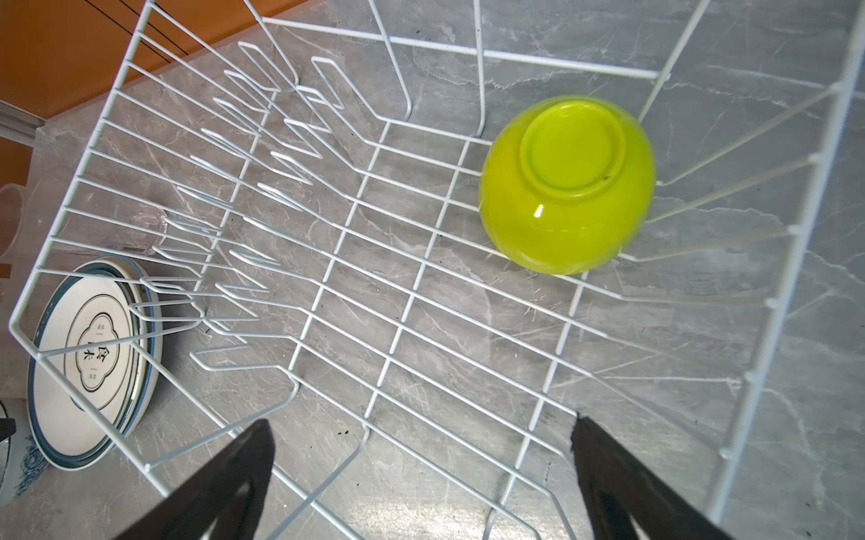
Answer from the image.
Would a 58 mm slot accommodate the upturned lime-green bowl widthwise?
Nope
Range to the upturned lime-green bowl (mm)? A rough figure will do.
162
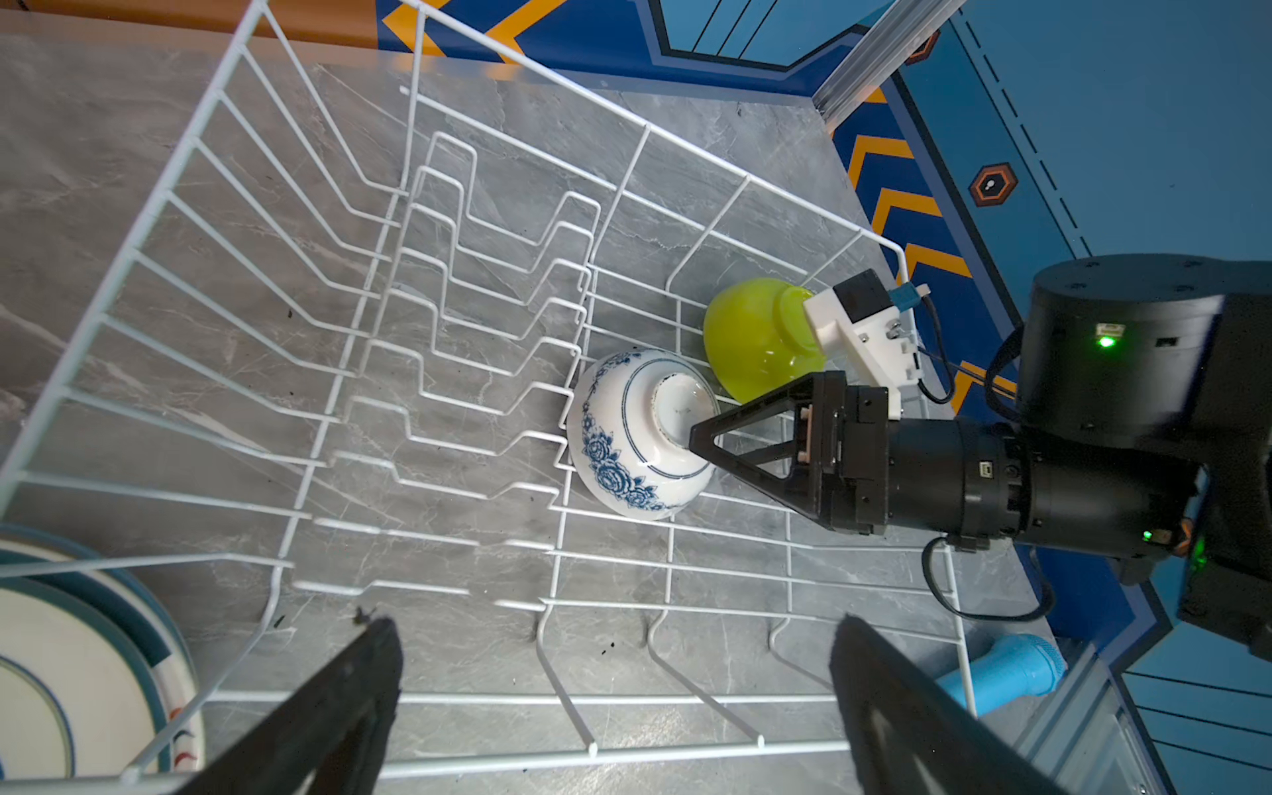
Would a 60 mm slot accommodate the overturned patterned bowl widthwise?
Nope
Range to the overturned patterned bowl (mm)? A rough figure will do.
266
